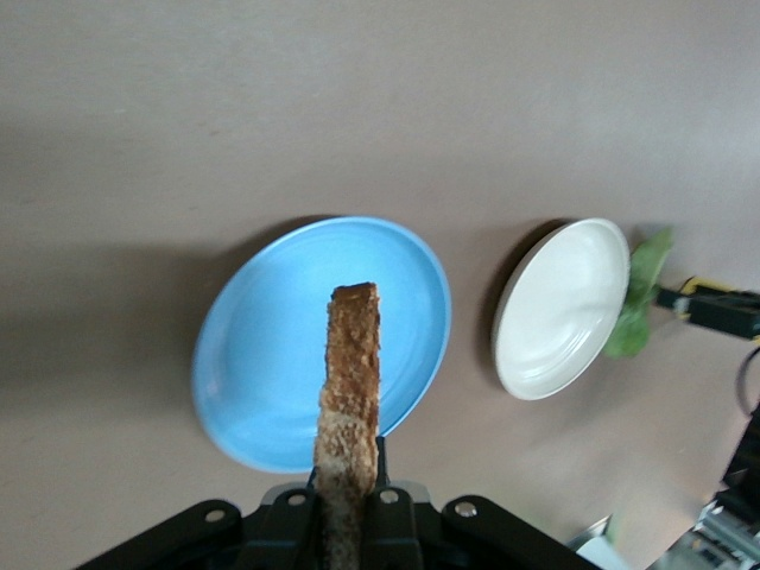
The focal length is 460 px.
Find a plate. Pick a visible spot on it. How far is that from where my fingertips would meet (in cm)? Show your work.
Where the fingertips would meet: pixel (354, 464), depth ≈ 16.4 cm
Plate: pixel (563, 296), depth ≈ 50.2 cm
Forward = object depth − fingertip depth = 50.2 − 16.4 = 33.8 cm
Right of the fingertips ≈ 20.7 cm
Down from the fingertips ≈ -5.5 cm
Distance = √(forward² + right² + down²) = √(33.8² + 20.7² + (-5.5)²) = 40.0 cm
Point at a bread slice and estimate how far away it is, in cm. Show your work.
Pixel: (349, 398)
Edge pixels: (319, 425), (377, 426)
Apparent span = √((377 − 319)² + (426 − 425)²) = 58 px
Actual span ≈ 1.6 cm
Depth = focal length × actual span ÷ apparent span = 460 × 1.6 ÷ 58 = 12.7 cm
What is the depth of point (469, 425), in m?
0.497
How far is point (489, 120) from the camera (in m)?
0.368
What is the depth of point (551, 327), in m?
0.510
